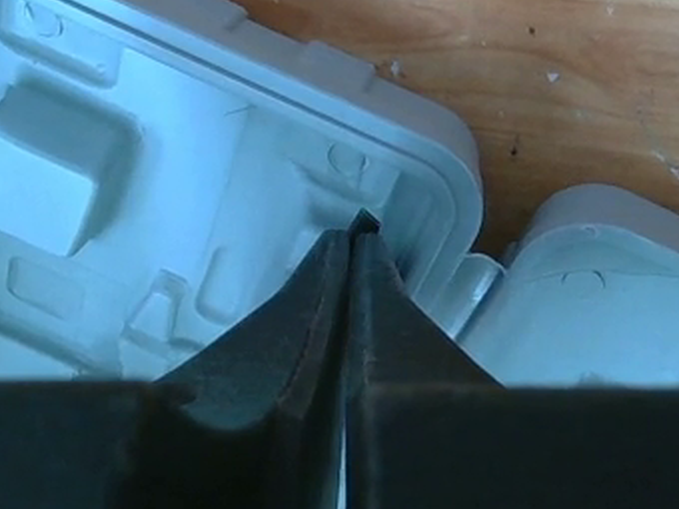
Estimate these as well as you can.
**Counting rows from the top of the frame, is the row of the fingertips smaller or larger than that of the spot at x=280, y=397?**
The row number is smaller for the fingertips.

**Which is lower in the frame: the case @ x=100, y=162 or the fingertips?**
The fingertips are lower in the frame.

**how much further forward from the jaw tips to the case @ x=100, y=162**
0.7 in more.

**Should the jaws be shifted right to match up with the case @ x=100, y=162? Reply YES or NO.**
NO

